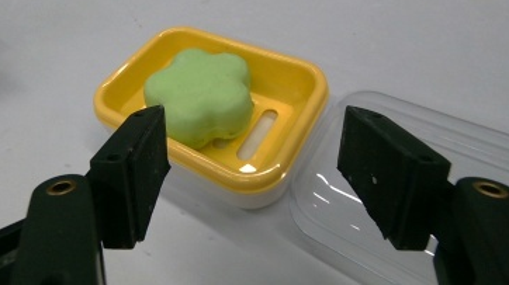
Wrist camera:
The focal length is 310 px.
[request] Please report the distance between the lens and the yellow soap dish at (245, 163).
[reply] I'd estimate 178 millimeters.
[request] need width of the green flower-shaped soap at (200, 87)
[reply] 60 millimeters or so.
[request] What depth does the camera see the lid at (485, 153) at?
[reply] I'd estimate 172 millimeters.
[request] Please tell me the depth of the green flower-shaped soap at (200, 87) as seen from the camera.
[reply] Looks like 168 millimeters.
